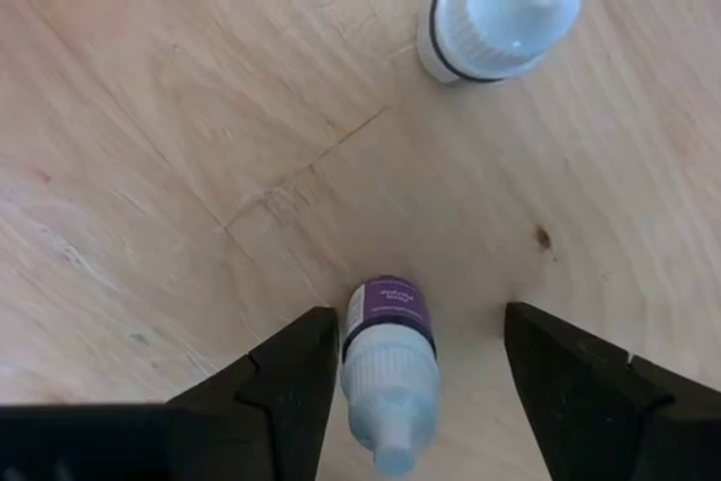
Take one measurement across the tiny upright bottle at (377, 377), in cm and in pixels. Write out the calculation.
Physical size: about 2.0 cm
Endpoints: (341, 384), (438, 367)
Size in pixels = sqrt((438 - 341)^2 + (384 - 367)^2) = 98 px
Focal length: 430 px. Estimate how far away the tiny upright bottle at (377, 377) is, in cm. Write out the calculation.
Depth = focal length * physical size / size in pixels = 430 * 2.0 / 98 = 8.8 cm
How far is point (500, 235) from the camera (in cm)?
10.6
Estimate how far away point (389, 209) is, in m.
0.104
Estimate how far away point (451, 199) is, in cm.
10.3
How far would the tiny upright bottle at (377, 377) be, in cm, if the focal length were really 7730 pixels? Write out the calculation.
Depth = focal length * physical size / size in pixels = 7730 * 2.0 / 98 = 157.8 cm
